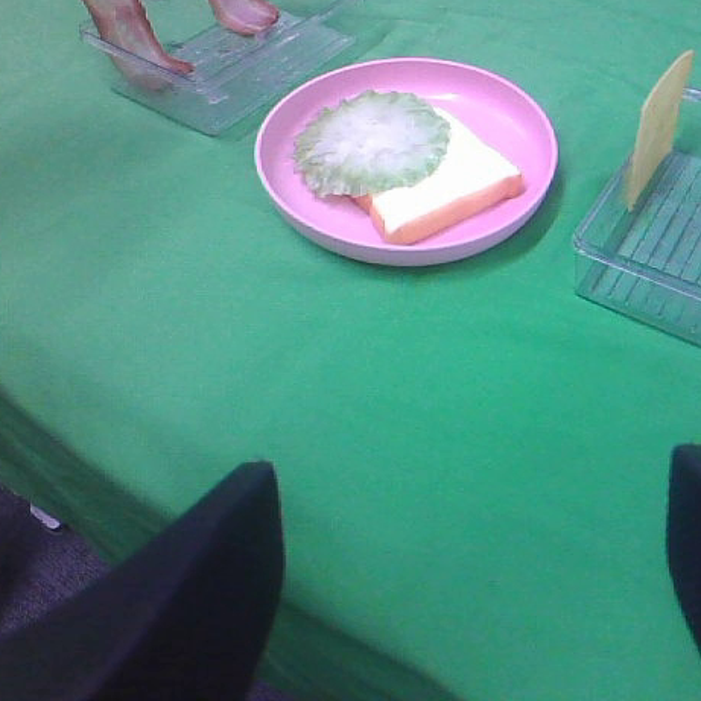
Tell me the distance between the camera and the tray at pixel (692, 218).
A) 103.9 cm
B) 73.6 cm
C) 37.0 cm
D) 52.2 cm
D) 52.2 cm
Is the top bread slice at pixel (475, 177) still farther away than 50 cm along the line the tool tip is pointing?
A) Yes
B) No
B) No
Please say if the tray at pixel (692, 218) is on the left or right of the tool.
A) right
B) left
A) right
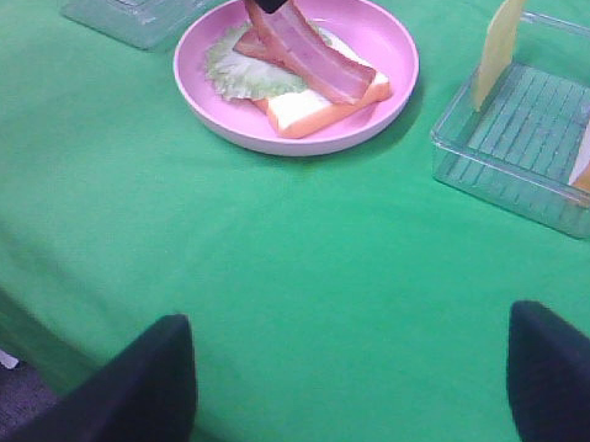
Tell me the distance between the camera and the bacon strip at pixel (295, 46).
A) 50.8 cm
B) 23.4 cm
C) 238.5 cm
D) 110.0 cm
A) 50.8 cm
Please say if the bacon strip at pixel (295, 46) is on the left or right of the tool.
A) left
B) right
A) left
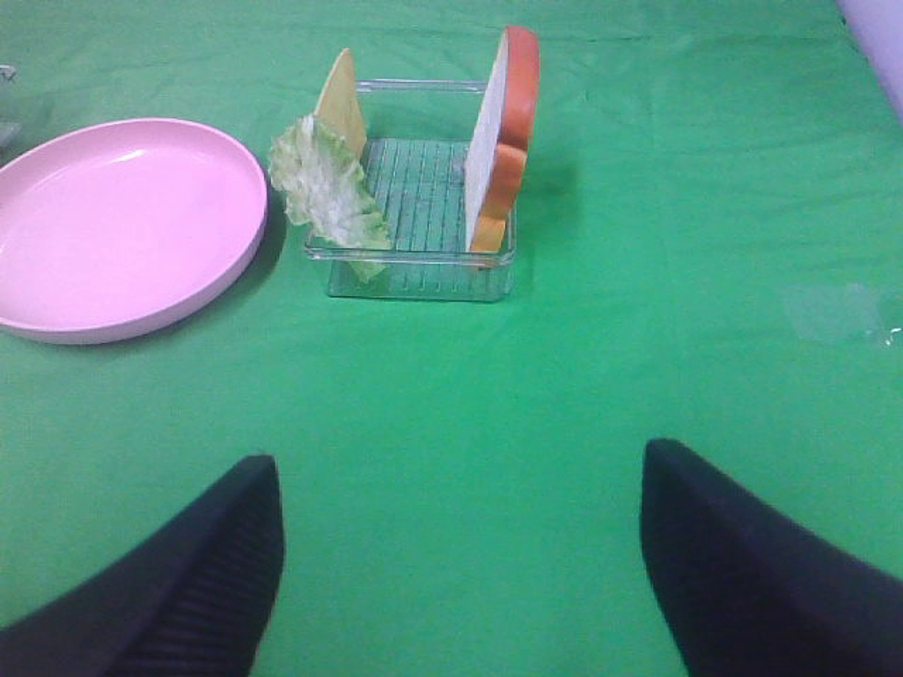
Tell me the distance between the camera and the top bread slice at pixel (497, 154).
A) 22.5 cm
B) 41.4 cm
B) 41.4 cm
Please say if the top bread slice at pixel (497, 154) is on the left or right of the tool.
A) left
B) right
B) right
